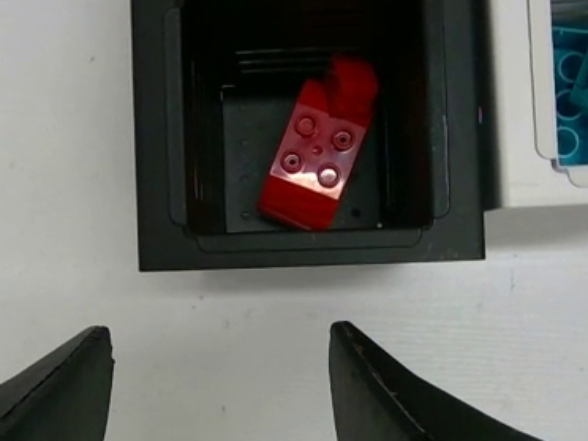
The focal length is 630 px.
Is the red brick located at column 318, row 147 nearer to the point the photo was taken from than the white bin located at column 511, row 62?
nope

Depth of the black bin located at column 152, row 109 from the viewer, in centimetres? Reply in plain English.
The black bin located at column 152, row 109 lies at roughly 19.5 centimetres from the camera.

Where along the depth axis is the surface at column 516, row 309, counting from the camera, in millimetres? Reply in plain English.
Measured from the camera, the surface at column 516, row 309 is 320 millimetres away.

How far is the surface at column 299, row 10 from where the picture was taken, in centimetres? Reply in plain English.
Seen from the camera, the surface at column 299, row 10 lies at a depth of 21.1 centimetres.

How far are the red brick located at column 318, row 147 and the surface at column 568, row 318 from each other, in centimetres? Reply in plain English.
The Euclidean distance from the red brick located at column 318, row 147 to the surface at column 568, row 318 measures 16.0 centimetres.

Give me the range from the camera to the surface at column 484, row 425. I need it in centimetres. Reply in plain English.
Relative to the camera, the surface at column 484, row 425 sits at a depth of 8.6 centimetres.

